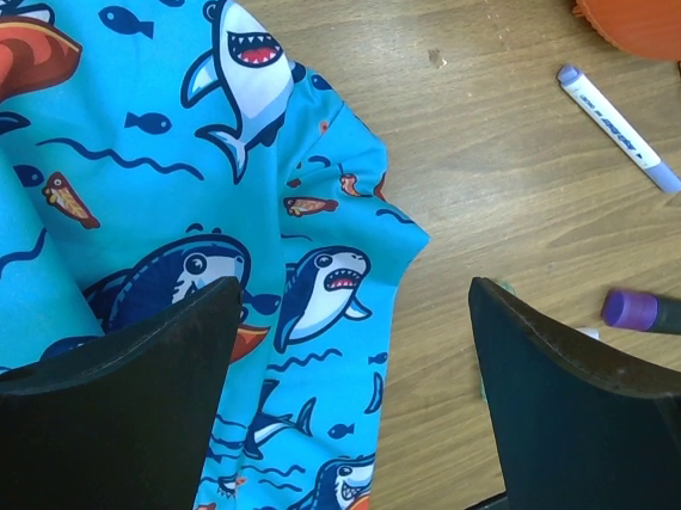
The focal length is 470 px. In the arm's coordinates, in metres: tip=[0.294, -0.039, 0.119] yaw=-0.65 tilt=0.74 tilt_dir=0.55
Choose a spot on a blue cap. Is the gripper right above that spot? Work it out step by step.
Blue cap: pixel (661, 174)
Where the gripper would land: (308, 239)
Error right in the image ≈ 0.236 m
Error up in the image ≈ 0.023 m
Image right, in the arm's axes = (cos(yaw), sin(yaw)) = (cos(-0.65), sin(-0.65)) = (0.796, -0.605)
Image up, in the arm's axes = (-sin(yaw), cos(yaw)) = (0.605, 0.796)
Move = error right × image right + error up × image up = 0.236 × (0.796, -0.605) + 0.023 × (0.605, 0.796) = (0.202, -0.124) m
New position = tip + move = (0.294, -0.039) + (0.202, -0.124) = (0.496, -0.163) m
Length of the move = √(0.202² + (-0.124)²) = 0.237 m
Lined up (within 0.02 m)? 0.237 ≥ 0.02, so no
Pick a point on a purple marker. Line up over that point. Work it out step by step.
Purple marker: pixel (629, 309)
Where the gripper would land: (308, 239)
Error right in the image ≈ 0.218 m
Error up in the image ≈ -0.068 m
Image right, in the arm's axes = (cos(yaw), sin(yaw)) = (cos(-0.65), sin(-0.65)) = (0.796, -0.605)
Image up, in the arm's axes = (-sin(yaw), cos(yaw)) = (0.605, 0.796)
Move = error right × image right + error up × image up = 0.218 × (0.796, -0.605) + (-0.068) × (0.605, 0.796) = (0.132, -0.186) m
New position = tip + move = (0.294, -0.039) + (0.132, -0.186) = (0.426, -0.225) m
Length of the move = √(0.132² + (-0.186)²) = 0.228 m
Lined up already (within 0.02 m)? 0.228 ≥ 0.02, so no
